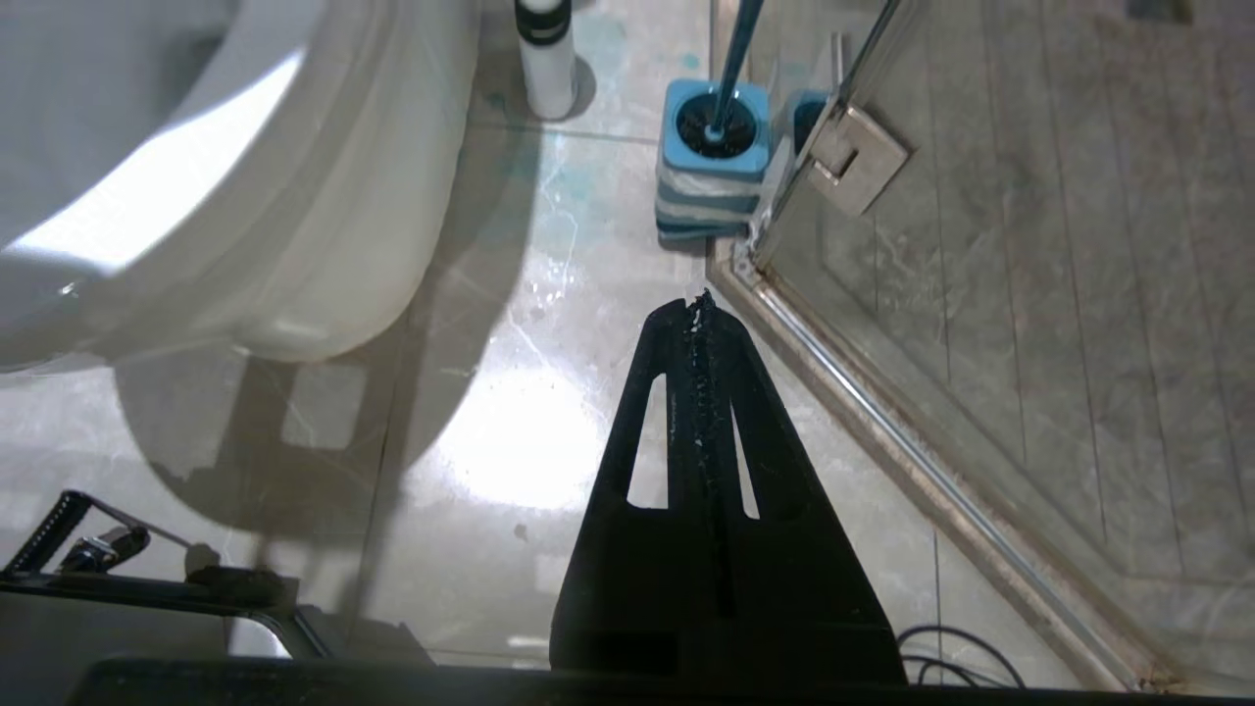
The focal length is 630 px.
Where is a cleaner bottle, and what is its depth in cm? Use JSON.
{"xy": [545, 59], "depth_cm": 68.3}
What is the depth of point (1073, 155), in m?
0.34
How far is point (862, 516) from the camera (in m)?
0.68
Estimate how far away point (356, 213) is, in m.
0.46
